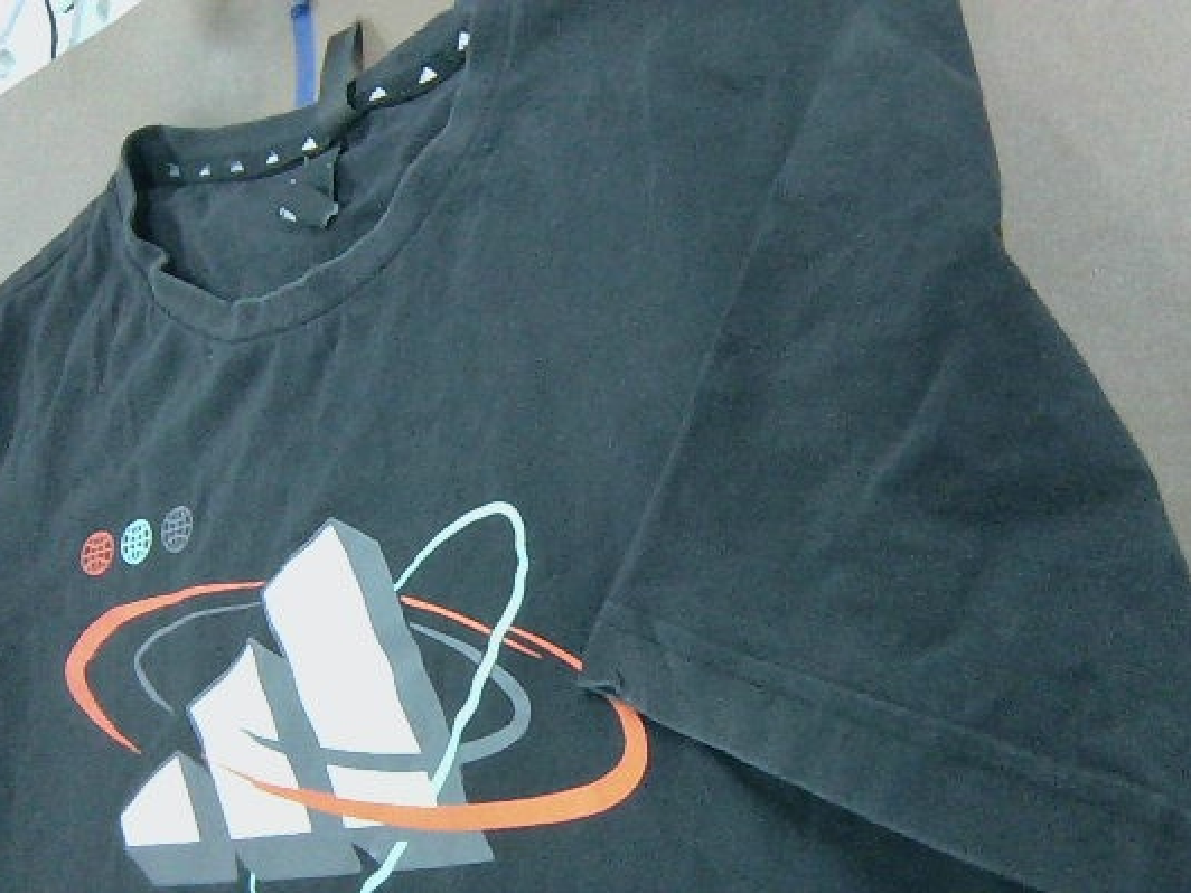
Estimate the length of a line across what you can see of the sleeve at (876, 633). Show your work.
True size ≈ 12.9 cm
Endpoints: (663, 724), (1162, 512)
Apparent size = √((1162 − 663)² + (724 − 512)²) = 542 px
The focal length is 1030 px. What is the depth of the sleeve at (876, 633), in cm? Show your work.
Distance from the camera = focal length × true size ÷ apparent size = 1030 × 12.9 ÷ 542 = 24.5 cm
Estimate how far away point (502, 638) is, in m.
0.307
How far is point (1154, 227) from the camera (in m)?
0.246
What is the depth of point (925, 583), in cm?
23.4
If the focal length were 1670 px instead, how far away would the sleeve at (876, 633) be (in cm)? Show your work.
Distance from the camera = focal length × true size ÷ apparent size = 1670 × 12.9 ÷ 542 = 39.7 cm
